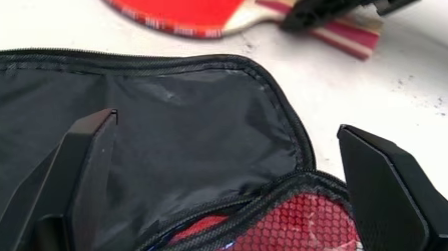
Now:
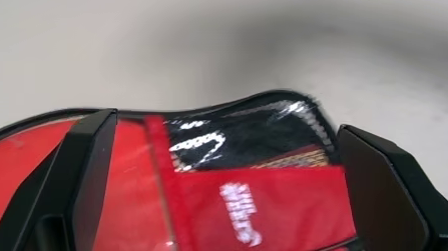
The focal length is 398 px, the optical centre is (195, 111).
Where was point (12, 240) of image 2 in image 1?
on the gripper
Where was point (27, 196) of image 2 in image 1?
on the gripper
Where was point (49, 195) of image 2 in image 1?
on the gripper
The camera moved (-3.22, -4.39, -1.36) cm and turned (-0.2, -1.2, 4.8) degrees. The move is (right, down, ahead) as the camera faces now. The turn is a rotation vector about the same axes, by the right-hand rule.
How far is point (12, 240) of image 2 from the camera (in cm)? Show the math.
In image 1: it moves with the camera, so can't triangulate
Depth by eye ~ 7.2 cm
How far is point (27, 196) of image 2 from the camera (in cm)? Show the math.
In image 1: it moves with the camera, so can't triangulate
Depth by eye ~ 8.3 cm
